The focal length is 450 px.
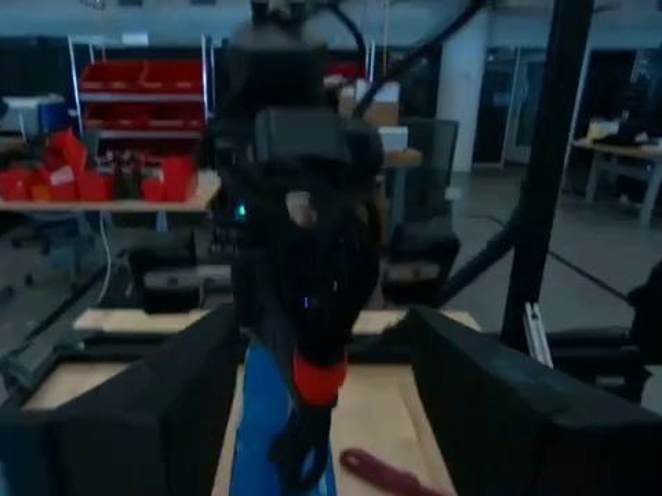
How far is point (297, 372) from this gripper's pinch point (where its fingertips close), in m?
0.098

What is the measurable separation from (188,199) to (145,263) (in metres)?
1.997

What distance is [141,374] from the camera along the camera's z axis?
0.067 meters

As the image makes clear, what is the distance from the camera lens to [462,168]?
552.1 cm

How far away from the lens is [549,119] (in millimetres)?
634

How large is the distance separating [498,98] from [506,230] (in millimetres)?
5358

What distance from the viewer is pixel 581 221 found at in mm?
5043

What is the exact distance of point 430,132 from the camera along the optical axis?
10.112 feet

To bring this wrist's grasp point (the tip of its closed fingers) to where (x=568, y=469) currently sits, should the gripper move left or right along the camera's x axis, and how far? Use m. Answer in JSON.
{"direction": "right", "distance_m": 0.030}

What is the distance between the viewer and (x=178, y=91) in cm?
396.7

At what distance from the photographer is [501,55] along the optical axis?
5.368 metres

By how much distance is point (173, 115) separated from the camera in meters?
4.046

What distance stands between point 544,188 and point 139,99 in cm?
412.6

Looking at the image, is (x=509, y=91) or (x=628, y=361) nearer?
(x=628, y=361)

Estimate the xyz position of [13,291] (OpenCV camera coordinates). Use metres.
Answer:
(-2.204, 0.301, 2.890)

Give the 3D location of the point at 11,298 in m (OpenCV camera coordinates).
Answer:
(-2.164, 0.341, 2.823)

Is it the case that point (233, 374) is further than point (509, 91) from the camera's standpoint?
No

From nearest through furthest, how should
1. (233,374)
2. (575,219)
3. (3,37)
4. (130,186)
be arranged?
(233,374), (130,186), (3,37), (575,219)

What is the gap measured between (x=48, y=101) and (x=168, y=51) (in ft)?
4.005

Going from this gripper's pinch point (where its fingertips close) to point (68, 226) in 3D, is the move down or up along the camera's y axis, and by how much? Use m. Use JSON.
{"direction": "up", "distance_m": 0.179}

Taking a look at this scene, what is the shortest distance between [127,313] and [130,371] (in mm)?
848

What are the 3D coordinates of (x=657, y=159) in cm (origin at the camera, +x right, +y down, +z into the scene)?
(331.1, -90.7, 483.6)

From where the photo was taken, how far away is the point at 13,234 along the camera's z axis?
12.911 feet

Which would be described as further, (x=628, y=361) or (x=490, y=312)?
(x=490, y=312)

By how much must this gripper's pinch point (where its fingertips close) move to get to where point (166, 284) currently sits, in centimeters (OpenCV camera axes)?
(-9.4, 0.0, 13.5)

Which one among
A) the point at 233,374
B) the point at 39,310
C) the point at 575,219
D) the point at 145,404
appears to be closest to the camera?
the point at 145,404

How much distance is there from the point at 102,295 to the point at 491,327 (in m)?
2.805
